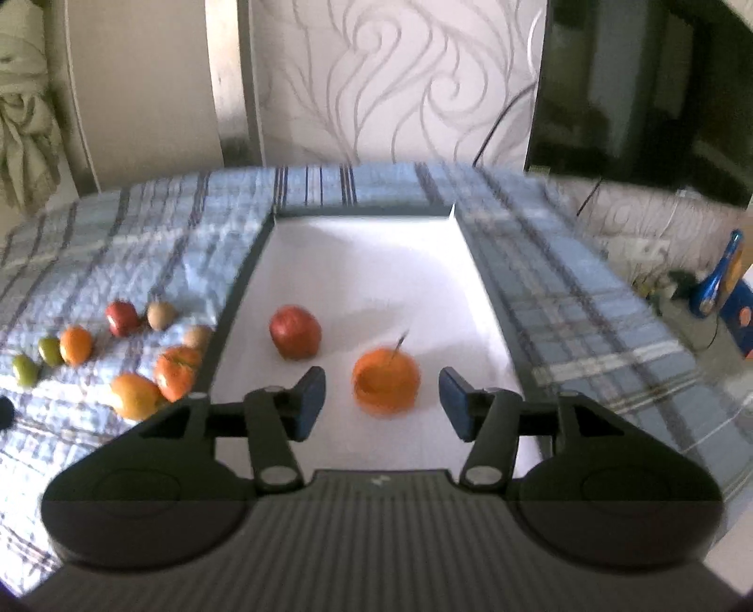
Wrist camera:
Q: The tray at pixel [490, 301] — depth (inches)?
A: around 9 in
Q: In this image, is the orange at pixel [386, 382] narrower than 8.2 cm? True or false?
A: true
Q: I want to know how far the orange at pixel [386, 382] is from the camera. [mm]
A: around 177 mm
